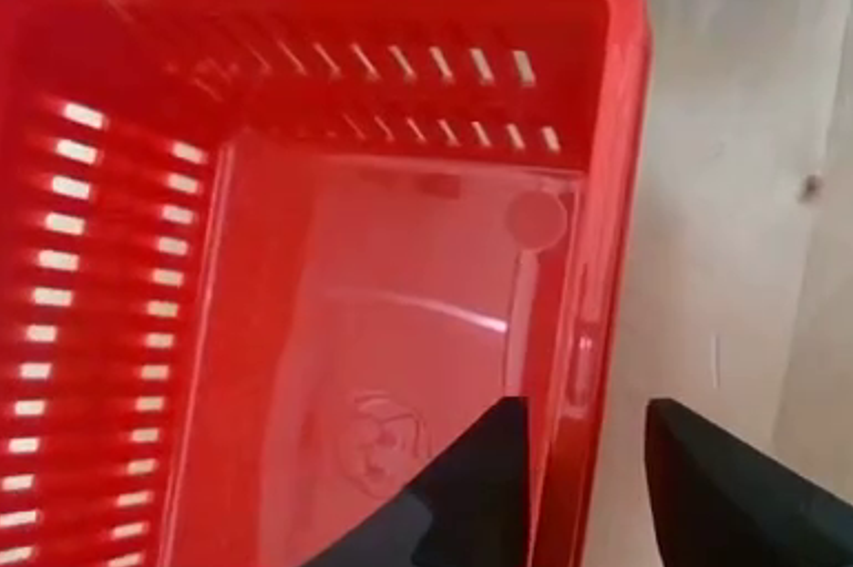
Is the target, the red basket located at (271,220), left or right of where the fingers are?

left

Along the viewing direction, how far away is the red basket?

approx. 0.166 metres

Identify whether the end effector should move up or down in the wrist image to point at the red basket.

up

